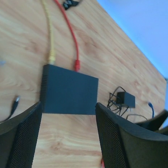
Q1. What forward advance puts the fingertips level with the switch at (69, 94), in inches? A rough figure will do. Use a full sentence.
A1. Measured along the approach axis, the fingertips are short of the switch at (69, 94) by 4 in.

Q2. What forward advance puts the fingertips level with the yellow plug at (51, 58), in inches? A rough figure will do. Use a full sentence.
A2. Measured along the approach axis, the fingertips are short of the yellow plug at (51, 58) by 6 in.

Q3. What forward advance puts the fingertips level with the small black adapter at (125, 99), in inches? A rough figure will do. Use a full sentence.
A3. Measured along the approach axis, the fingertips are short of the small black adapter at (125, 99) by 7 in.

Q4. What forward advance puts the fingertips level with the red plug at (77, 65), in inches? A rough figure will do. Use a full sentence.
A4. Measured along the approach axis, the fingertips are short of the red plug at (77, 65) by 7 in.

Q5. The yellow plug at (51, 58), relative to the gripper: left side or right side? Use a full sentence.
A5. The lateral correction needed for the yellow plug at (51, 58) is to the left.

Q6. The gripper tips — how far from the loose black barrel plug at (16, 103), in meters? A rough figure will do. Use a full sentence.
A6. The Euclidean distance from the gripper fingertips to the loose black barrel plug at (16, 103) is 0.15 m.

